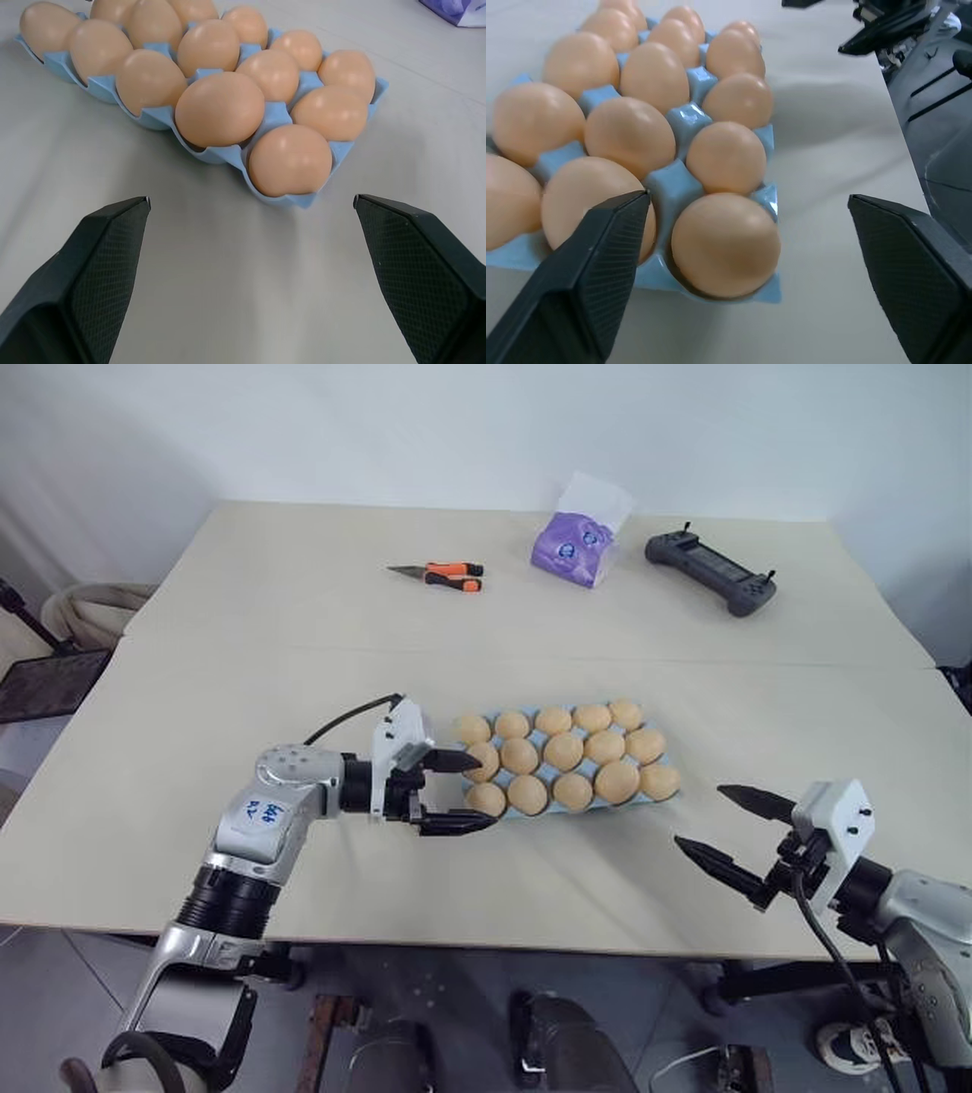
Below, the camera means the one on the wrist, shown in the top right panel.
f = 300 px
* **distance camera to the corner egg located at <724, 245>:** 10.7 cm.
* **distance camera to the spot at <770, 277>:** 12.2 cm.
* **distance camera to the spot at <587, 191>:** 10.8 cm.
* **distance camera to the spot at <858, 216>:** 9.7 cm.
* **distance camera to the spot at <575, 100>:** 17.0 cm.
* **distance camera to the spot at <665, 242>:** 12.4 cm.
